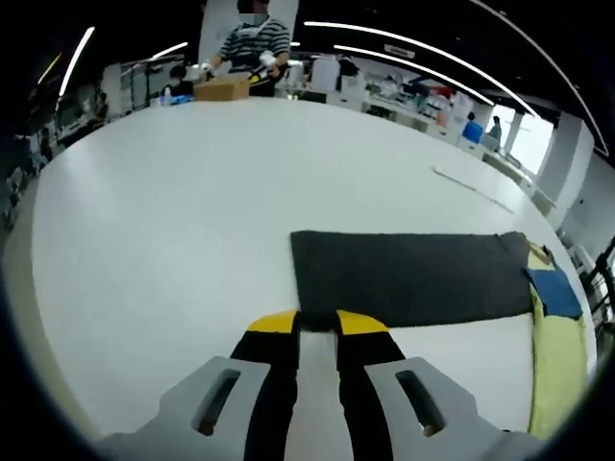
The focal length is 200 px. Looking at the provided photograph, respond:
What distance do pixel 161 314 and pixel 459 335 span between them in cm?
23.6

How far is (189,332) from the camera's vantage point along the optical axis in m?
0.10

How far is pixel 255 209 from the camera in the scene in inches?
8.14

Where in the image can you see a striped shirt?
[255,43]

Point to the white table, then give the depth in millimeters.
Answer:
(145, 211), 176 millimeters

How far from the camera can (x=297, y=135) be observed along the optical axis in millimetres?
419

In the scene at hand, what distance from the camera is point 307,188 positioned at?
0.25 metres

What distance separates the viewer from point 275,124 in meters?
0.48

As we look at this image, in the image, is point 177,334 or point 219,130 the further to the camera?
point 219,130

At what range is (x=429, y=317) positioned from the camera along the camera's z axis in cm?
13.7

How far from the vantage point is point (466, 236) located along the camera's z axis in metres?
0.23

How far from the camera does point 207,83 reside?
76.4 cm

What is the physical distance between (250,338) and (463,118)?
2.73 m

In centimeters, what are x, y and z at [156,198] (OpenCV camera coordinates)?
(-20.0, -3.5, 19.6)

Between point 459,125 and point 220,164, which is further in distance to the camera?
point 459,125

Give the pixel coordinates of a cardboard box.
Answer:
[220, 88]

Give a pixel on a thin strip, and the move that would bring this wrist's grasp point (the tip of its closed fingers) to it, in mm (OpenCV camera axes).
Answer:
[471,187], offset (388, -146, 268)

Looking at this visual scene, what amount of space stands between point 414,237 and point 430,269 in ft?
0.15

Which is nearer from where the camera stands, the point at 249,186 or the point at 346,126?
the point at 249,186

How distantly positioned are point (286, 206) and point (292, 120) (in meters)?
0.43

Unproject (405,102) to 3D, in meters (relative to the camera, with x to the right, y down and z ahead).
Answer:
(2.523, -3.479, 4.562)
